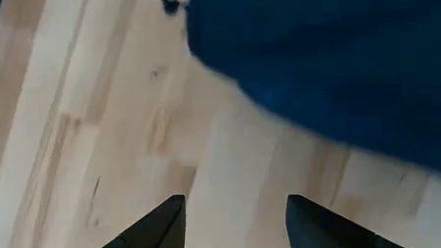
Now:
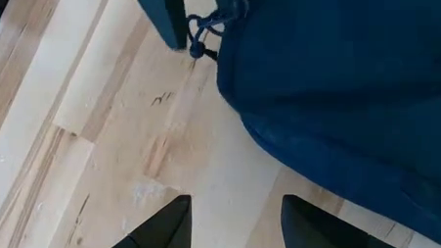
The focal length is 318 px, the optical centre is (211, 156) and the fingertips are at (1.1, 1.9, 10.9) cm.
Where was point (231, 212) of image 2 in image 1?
[237, 177]
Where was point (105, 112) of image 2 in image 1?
[105, 94]
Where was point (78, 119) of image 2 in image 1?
[81, 105]
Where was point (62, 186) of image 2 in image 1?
[73, 173]
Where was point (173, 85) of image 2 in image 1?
[166, 58]
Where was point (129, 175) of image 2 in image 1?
[135, 153]
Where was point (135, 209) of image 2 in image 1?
[145, 185]
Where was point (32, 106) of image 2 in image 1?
[37, 99]
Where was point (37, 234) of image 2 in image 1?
[57, 221]
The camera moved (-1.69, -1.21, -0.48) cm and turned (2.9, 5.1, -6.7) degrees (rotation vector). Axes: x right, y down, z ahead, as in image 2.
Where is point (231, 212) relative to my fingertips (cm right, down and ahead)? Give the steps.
In image 1: (237, 177)
Lens distortion: small
Without the rotation = (237, 177) rotated by (-2.9, -5.1, 6.7) degrees = (205, 194)
Parallax in x = 205 − 231 = -26 px
Pixels from centre = 205 − 211 = -6 px
Depth = (focal length × move right − pixels from centre × move ahead) / parallax = (318 × (-1.69) − (-6) × (-0.48)) / (-26) = (-537.42 − 2.88) / (-26) = -540.3 / (-26) = 20.8 cm
Right of the camera = (x − centre x) × depth / focal length = (231 − 211) × 20.8 / 318 = 1.3 cm
Down from the camera = (y − centre y) × depth / focal length = (212 − 156) × 20.8 / 318 = 3.7 cm
Offset = (right, down, depth) − fingertips = (1.3, 3.7, 20.8) − (1.1, 1.9, 10.9) = (0.2, 1.8, 9.9) cm
Between the fingers? no
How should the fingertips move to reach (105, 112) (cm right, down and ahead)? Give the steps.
In image 1: (105, 94)
Lens distortion: small
Without the rotation = (105, 94) rotated by (-2.9, -5.1, 6.7) degrees = (81, 95)
Parallax in x = 81 − 105 = -24 px
Pixels from centre = 81 − 211 = -130 px
Depth = (focal length × move right − pixels from centre × move ahead) / parallax = (318 × (-1.69) − (-130) × (-0.48)) / (-24) = (-537.42 − 62.4) / (-24) = -599.82 / (-24) = 25.0 cm
Right of the camera = (x − centre x) × depth / focal length = (105 − 211) × 25.0 / 318 = -8.3 cm
Down from the camera = (y − centre y) × depth / focal length = (112 − 156) × 25.0 / 318 = -3.5 cm
Offset = (right, down, depth) − fingertips = (-8.3, -3.5, 25.0) − (1.1, 1.9, 10.9) = (-9.4, -5.4, 14.1) cm
Between the fingers? no
